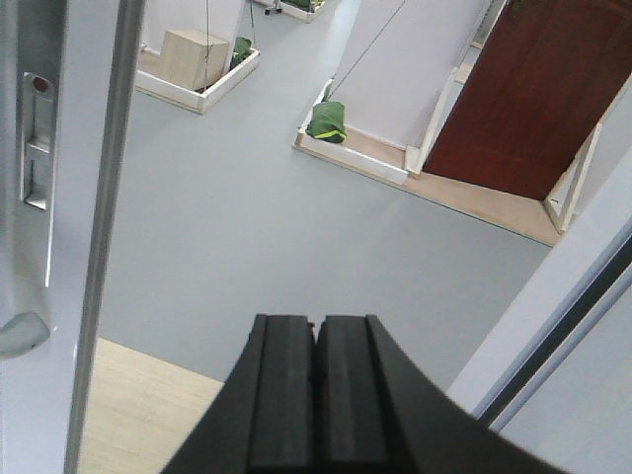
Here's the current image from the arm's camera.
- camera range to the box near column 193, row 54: 2.5 m.
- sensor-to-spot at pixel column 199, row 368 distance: 1.3 m.
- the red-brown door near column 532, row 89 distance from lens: 2.6 m.
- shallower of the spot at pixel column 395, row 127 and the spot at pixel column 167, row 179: The spot at pixel column 167, row 179.
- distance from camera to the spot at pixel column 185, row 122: 2.4 m.
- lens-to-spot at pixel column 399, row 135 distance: 3.0 m.
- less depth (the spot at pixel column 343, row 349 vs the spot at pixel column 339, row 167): The spot at pixel column 343, row 349.
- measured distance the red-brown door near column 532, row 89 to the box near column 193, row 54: 1.8 m.
